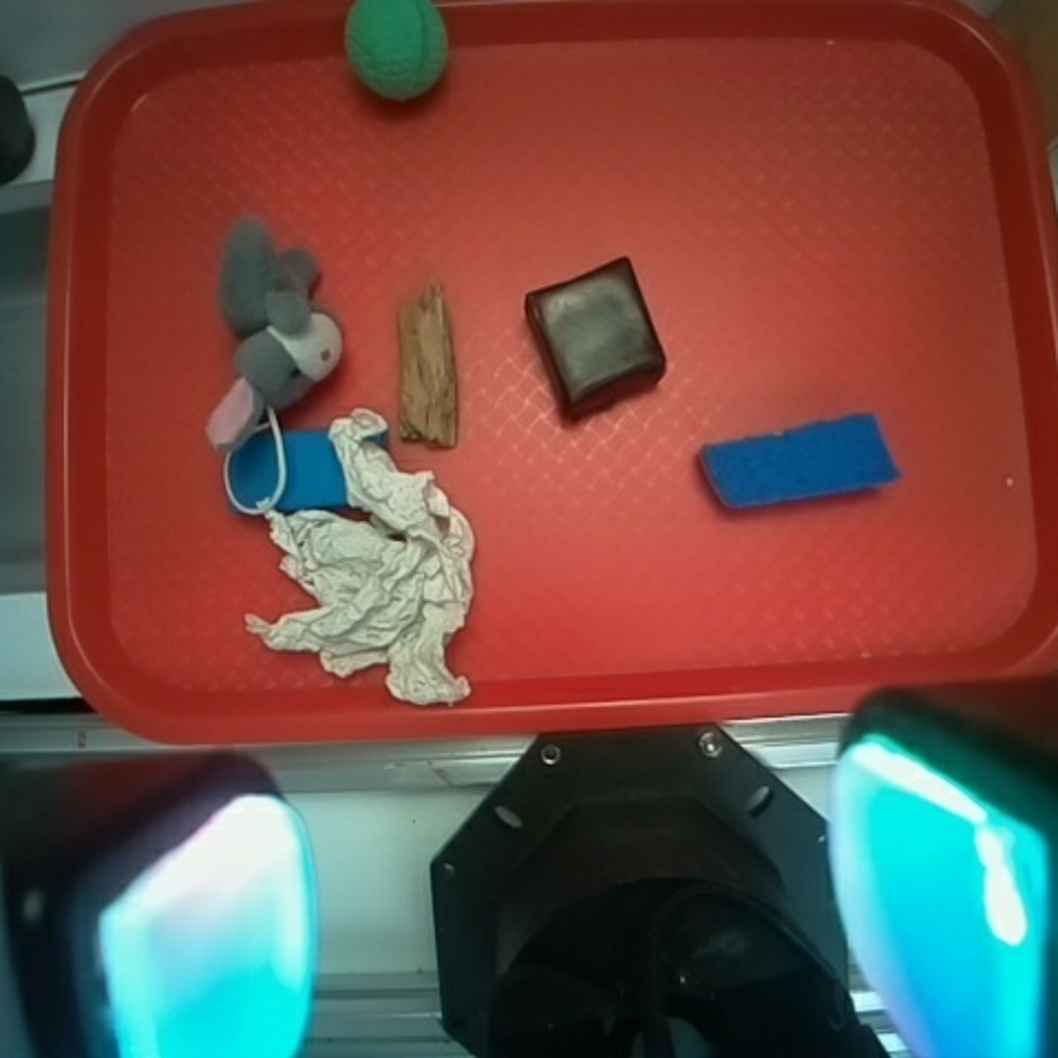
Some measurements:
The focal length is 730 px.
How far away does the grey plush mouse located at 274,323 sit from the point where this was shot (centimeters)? 27.6 centimeters from the camera.
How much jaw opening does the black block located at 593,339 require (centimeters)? roughly 4.5 centimeters
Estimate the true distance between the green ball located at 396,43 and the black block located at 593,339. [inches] Looks like 5.7 inches.
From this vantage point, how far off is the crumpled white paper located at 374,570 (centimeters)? 28.7 centimeters or so.
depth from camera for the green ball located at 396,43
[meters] Somewhere near 0.282 meters.
